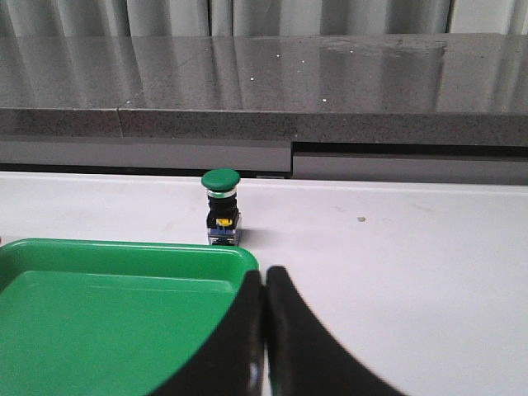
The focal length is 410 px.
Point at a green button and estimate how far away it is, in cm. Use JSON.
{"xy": [224, 179], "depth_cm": 39.2}
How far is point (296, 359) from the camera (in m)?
0.070
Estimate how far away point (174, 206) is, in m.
0.497
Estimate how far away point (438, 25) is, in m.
0.946
